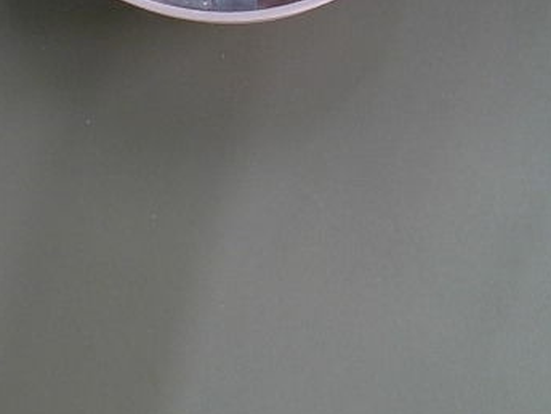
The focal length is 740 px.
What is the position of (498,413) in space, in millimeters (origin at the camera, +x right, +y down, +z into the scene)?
(113, 104, 379)

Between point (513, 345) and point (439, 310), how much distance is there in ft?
0.134

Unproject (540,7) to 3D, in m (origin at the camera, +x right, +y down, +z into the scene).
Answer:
(0.133, -0.100, 0.376)

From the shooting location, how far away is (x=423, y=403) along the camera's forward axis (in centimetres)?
37.9

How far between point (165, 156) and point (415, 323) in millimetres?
153

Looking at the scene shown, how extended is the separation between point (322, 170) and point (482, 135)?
0.082 meters

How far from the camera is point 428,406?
1.243 feet

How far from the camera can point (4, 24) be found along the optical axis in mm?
377

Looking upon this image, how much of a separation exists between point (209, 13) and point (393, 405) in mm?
215

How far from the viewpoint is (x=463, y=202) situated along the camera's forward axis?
37.8cm

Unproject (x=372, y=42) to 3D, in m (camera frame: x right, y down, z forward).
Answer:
(0.049, -0.083, 0.377)

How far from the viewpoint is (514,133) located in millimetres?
377

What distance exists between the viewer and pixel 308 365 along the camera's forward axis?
37.9cm

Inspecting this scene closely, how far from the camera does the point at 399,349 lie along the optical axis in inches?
14.91

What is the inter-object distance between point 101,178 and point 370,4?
6.44 inches

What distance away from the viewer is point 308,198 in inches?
14.88

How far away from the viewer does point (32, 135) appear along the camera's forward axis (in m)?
0.378

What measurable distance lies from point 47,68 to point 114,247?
0.324 feet
